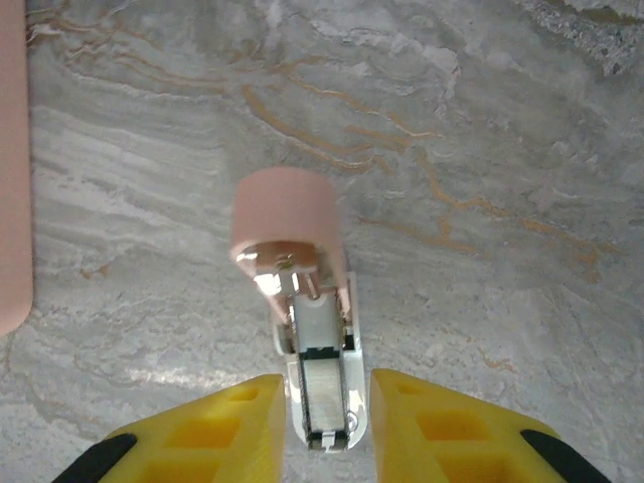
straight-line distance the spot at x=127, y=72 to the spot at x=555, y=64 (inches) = 5.9
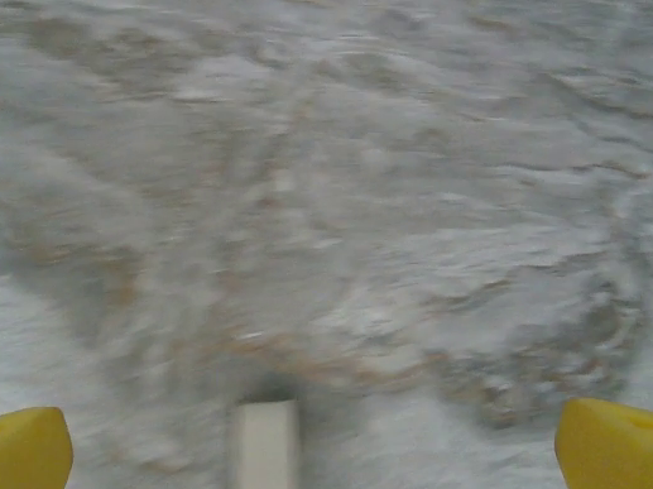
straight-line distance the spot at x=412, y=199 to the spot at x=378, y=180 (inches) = 0.8
